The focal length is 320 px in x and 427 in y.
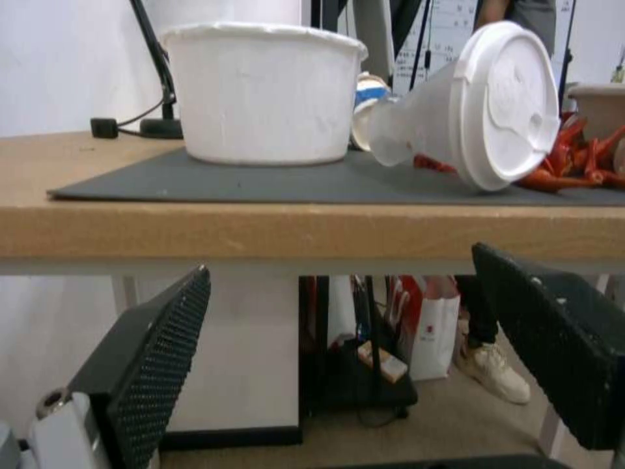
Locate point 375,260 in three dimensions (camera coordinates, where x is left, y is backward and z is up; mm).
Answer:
(-34, -178, -9)

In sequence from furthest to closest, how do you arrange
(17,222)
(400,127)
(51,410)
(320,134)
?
(320,134) > (400,127) > (17,222) > (51,410)

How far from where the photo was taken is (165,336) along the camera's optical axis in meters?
0.088

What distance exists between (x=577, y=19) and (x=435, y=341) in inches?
105.97

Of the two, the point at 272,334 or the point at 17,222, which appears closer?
the point at 17,222

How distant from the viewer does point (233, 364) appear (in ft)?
3.031

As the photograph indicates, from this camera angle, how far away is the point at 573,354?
6.9 cm

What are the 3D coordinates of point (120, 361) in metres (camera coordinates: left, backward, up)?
(0.047, -0.076, -0.022)

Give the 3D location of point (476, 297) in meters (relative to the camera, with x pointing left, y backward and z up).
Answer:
(-0.674, -1.308, -0.178)

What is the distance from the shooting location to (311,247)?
0.171 metres

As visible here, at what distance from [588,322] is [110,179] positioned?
24.4 cm

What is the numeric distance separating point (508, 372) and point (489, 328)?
13.6cm

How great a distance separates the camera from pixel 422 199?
18.8 centimetres

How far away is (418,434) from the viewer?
1.053 m

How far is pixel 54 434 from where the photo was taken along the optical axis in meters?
0.061

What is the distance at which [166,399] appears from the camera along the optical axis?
89 mm

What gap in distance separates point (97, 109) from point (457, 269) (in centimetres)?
86.6

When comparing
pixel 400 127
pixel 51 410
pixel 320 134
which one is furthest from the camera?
pixel 320 134

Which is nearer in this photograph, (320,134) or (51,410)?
(51,410)

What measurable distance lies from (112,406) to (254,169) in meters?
0.221

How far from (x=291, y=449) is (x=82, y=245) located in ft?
3.139

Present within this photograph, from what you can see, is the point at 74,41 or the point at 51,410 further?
the point at 74,41

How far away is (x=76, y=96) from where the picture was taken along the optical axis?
74.0 centimetres
